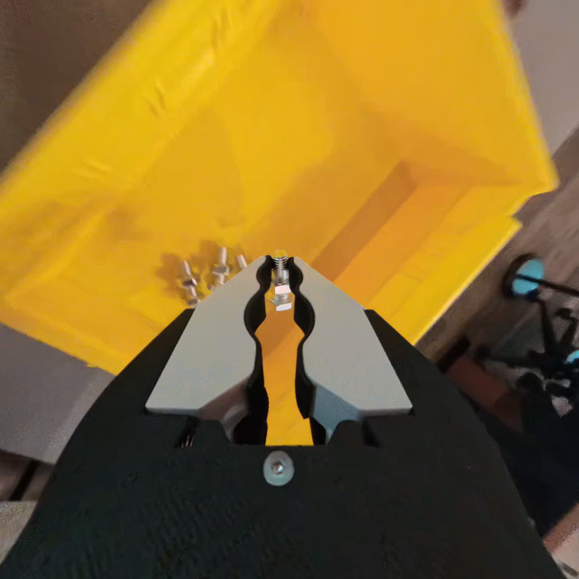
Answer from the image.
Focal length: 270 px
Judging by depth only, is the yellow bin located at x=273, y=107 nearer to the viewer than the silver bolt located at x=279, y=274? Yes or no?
no
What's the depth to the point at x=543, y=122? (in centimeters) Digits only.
30.0
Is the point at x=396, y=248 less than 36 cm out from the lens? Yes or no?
yes
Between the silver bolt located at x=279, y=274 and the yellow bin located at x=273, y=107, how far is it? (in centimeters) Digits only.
14.6
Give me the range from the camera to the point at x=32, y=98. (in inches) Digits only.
6.2
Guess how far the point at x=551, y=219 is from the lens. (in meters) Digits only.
1.373
